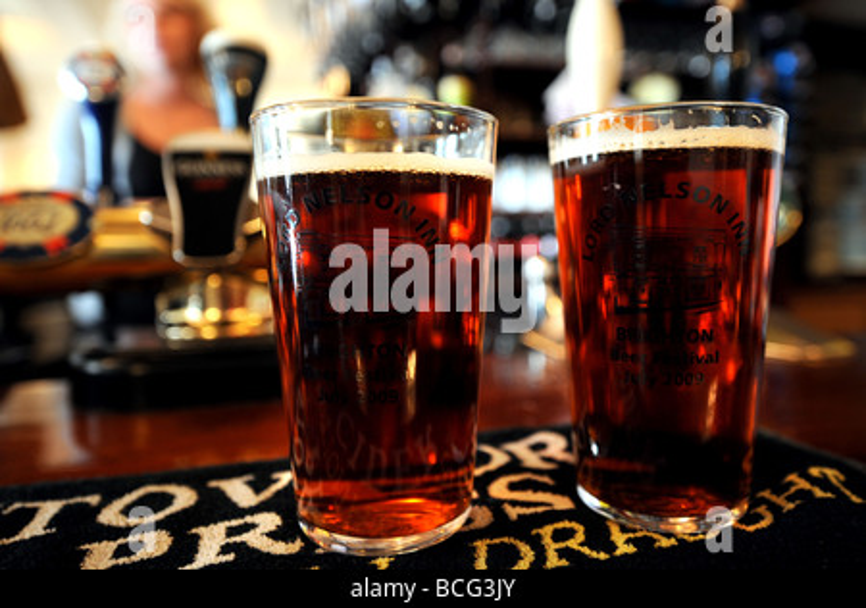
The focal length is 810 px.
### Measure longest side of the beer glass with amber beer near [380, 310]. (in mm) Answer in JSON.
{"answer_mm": 152}

